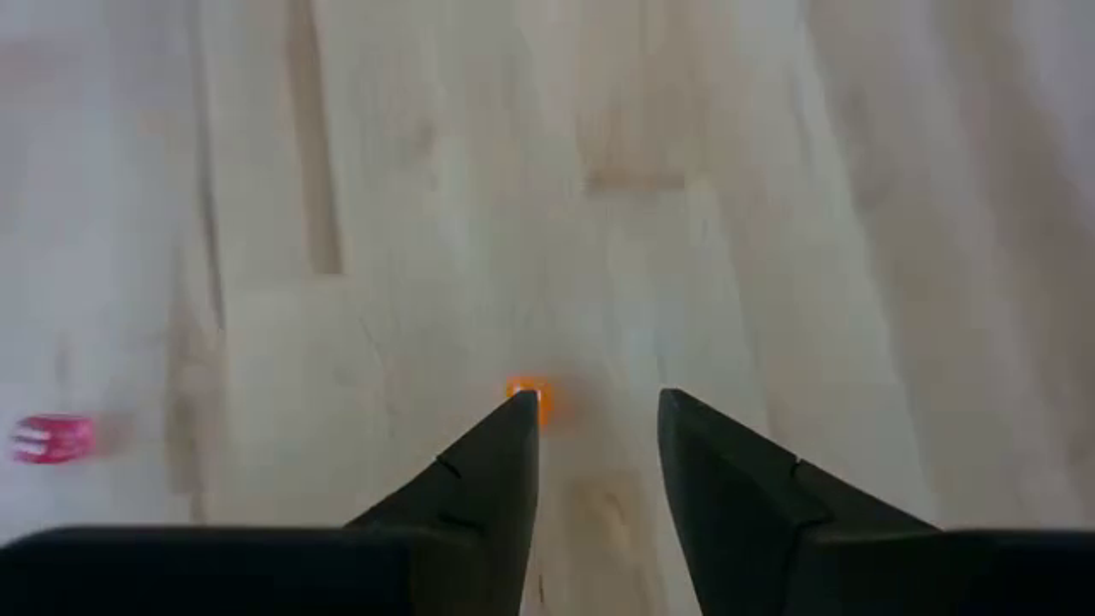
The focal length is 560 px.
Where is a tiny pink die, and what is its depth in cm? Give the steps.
Location: (53, 438)
Endpoints: (53, 414), (53, 464)
Apparent size = 464 − 414 = 50 px
Actual size ≈ 1.6 cm
Depth = focal length × actual size ÷ apparent size = 560 × 1.6 ÷ 50 = 17.9 cm
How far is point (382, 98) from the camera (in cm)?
20.0
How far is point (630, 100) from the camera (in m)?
0.20
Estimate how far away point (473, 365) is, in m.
0.18
